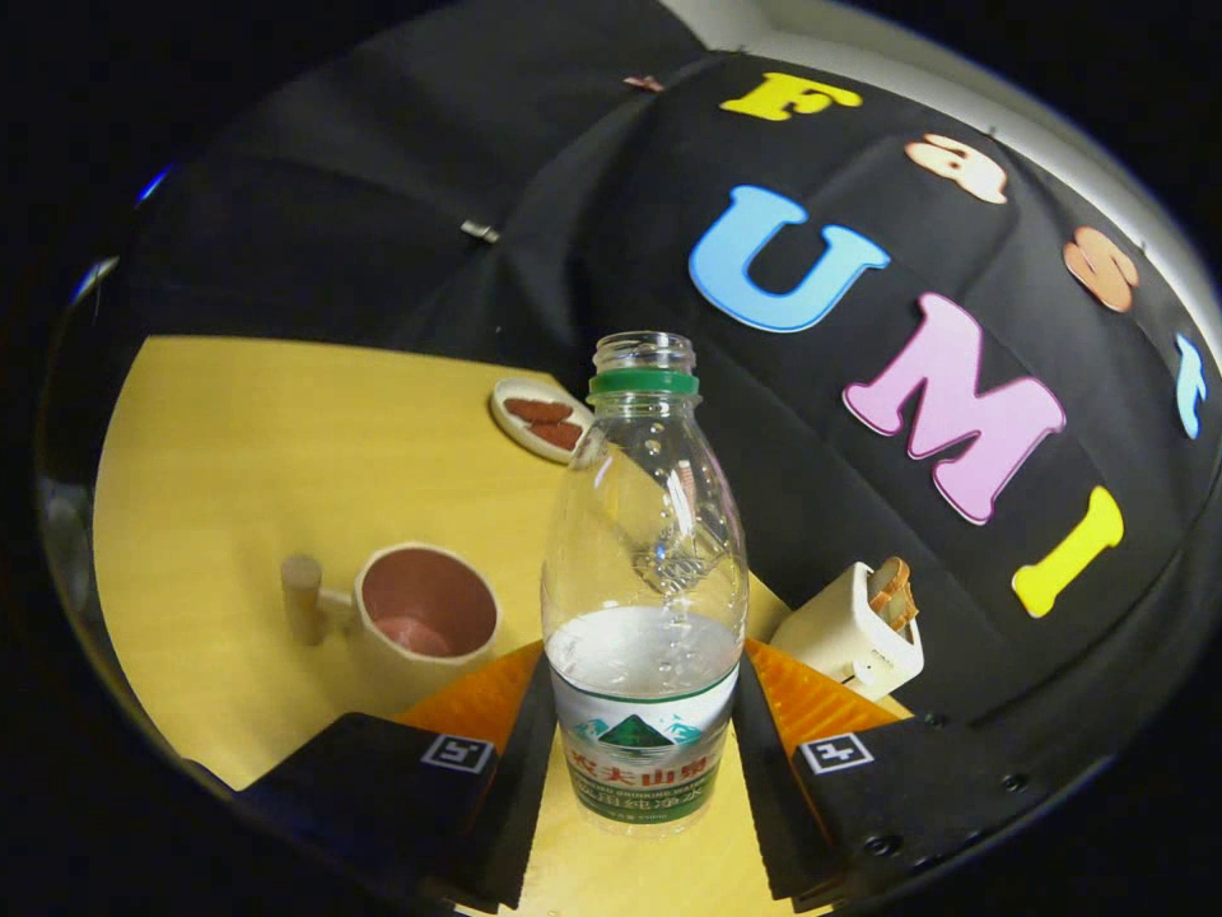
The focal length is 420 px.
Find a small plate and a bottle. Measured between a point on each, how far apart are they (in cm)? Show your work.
Small plate: at (533, 390), depth ≈ 69.5 cm
Bottle: at (647, 545), depth ≈ 10.1 cm
Gap across the image ≈ 27.5 cm
Depth gap = 69.5 − 10.1 = 59.4 cm
Straight-line distance = √(gap across the image² + depth gap²) = √(27.5² + 59.4²) = 65.5 cm
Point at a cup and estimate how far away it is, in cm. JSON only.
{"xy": [834, 632], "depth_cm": 32.0}
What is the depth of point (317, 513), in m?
0.264
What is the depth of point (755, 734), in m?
0.087
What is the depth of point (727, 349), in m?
0.656
